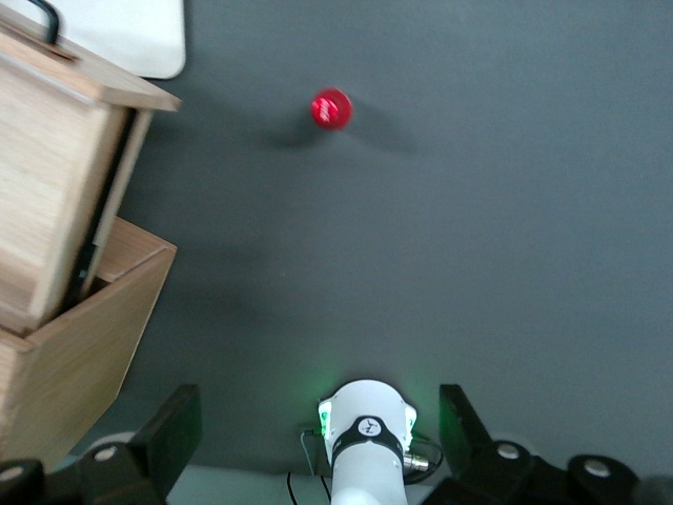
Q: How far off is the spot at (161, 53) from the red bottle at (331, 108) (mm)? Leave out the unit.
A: 330
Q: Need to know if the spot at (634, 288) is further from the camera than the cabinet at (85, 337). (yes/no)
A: yes
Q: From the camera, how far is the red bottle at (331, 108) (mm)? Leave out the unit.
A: 442
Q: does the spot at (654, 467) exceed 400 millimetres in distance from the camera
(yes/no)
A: yes
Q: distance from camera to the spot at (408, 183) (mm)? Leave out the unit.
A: 656
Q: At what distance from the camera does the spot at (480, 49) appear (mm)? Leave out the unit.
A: 585
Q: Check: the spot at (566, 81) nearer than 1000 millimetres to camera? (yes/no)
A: yes
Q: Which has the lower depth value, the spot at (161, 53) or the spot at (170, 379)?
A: spot at (161, 53)
